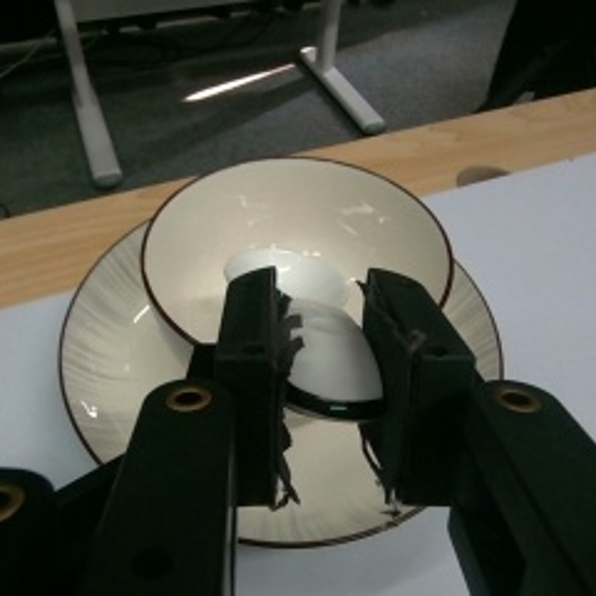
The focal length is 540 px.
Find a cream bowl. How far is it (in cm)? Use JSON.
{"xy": [309, 207], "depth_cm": 24.0}
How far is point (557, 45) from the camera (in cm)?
117.9
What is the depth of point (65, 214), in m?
0.35
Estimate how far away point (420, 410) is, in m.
0.08
